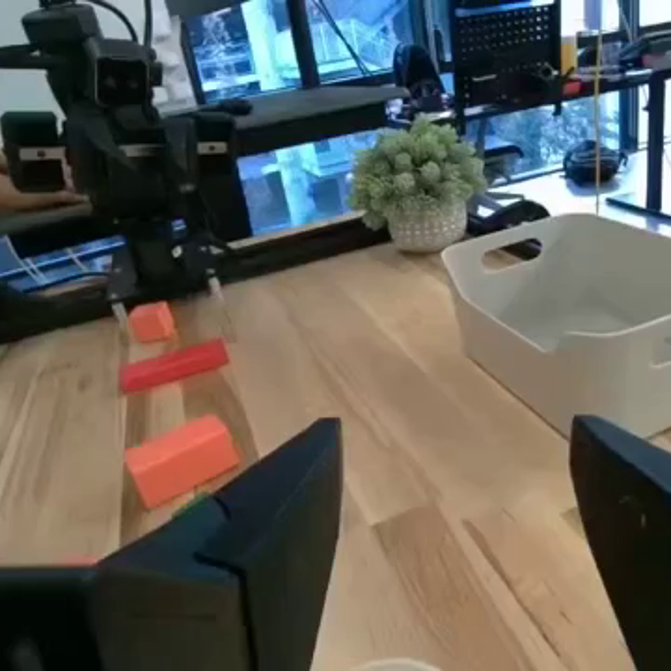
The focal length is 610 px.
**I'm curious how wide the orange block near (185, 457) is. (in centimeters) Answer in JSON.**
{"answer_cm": 3.7}

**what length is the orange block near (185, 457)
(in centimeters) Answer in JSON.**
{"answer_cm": 6.0}

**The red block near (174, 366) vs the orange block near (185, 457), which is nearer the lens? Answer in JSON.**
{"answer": "orange block"}

